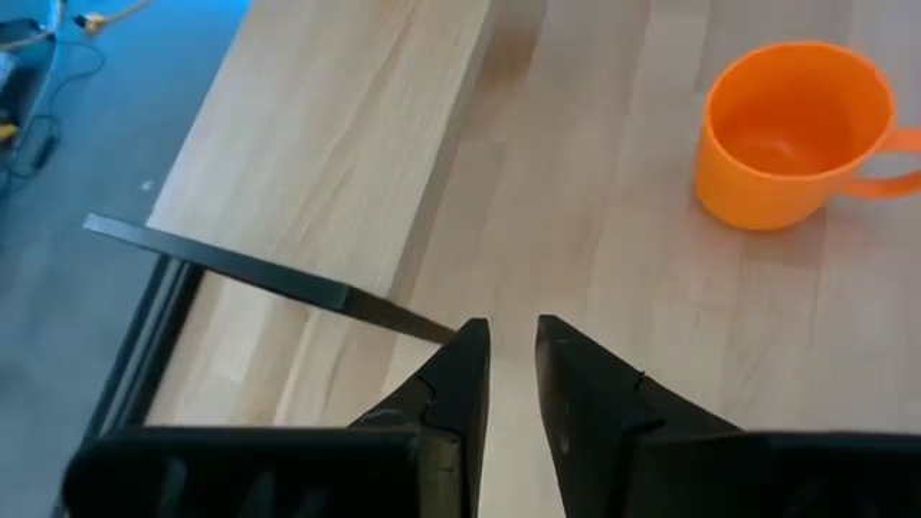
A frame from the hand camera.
In the plane normal to the approach direction, the tool must move to align with the orange cup by 0.19m to the right and 0.05m up.
Counting only the direction the gripper points, the orange cup is ahead of the jaw tips by 0.20m.
